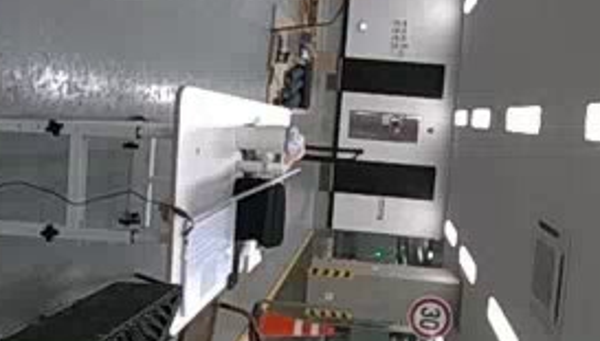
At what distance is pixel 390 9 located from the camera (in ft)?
28.123

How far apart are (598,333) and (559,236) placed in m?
0.949

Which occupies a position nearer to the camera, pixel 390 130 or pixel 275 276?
pixel 275 276

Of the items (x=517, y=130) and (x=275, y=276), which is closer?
(x=517, y=130)

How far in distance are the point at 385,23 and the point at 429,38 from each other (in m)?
0.872

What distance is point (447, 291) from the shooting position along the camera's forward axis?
769.0cm

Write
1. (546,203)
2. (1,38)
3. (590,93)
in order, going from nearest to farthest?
(1,38) → (590,93) → (546,203)

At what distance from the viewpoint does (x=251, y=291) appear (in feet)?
16.901

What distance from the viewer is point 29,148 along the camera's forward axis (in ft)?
5.520

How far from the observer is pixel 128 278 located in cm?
243.2

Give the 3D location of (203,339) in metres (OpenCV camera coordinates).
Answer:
(-0.409, 0.733, 2.186)

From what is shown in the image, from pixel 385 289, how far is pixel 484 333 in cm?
206.9

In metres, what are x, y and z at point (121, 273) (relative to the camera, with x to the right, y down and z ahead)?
(-0.814, 0.476, 2.365)

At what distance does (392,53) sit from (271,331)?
571.1 centimetres

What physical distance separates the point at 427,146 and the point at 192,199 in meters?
7.998

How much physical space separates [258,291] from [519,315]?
2.799 m

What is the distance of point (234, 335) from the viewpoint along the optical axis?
450.5 centimetres

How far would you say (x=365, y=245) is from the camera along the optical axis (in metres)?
9.105

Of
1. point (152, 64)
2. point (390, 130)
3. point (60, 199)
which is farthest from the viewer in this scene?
point (390, 130)

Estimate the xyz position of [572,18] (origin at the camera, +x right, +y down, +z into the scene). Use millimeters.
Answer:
(2397, -1335, 3833)

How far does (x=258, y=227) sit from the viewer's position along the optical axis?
1.544m

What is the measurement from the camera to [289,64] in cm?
521.8

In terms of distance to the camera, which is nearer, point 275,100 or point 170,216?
point 170,216
